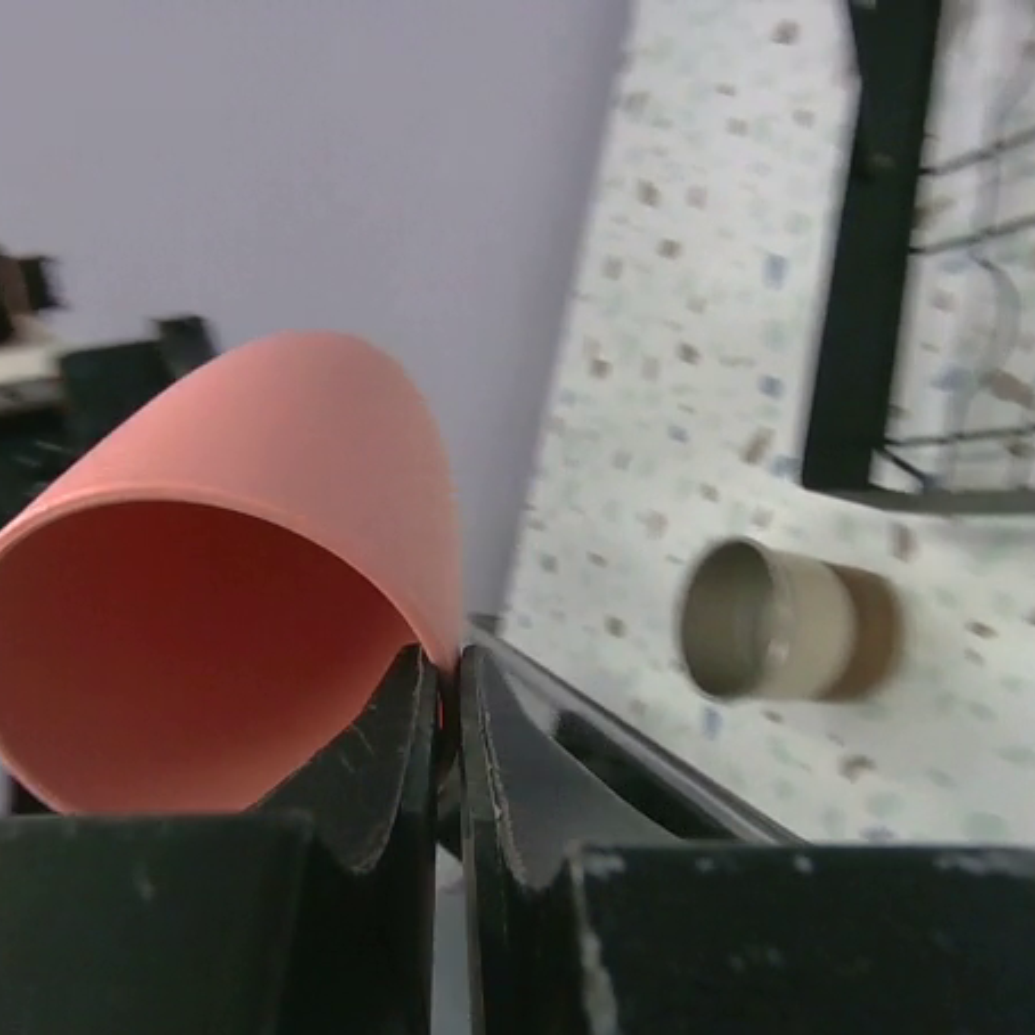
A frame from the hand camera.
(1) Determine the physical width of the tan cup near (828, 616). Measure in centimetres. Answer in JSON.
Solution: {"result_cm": 6.4}
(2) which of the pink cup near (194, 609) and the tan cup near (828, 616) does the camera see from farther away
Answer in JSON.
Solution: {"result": "tan cup"}
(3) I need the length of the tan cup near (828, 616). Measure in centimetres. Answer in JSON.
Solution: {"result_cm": 10.0}
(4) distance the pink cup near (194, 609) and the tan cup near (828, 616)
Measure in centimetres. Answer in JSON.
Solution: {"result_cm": 30.0}
